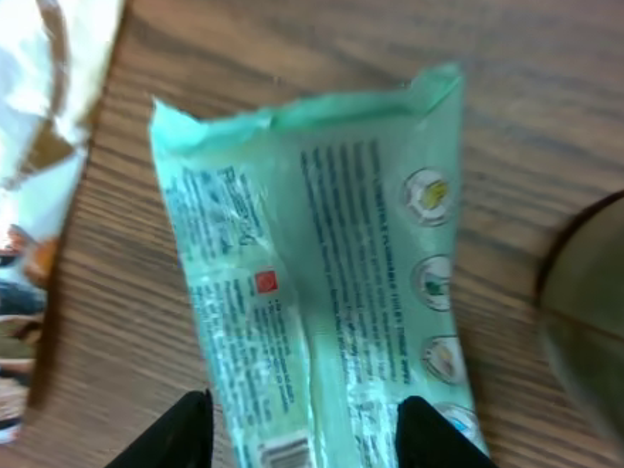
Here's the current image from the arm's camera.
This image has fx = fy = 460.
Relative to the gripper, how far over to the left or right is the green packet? right: 0.5 centimetres
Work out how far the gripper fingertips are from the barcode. about 3.8 centimetres
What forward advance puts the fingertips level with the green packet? about 2.7 centimetres
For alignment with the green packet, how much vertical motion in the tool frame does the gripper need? up: 1.8 centimetres
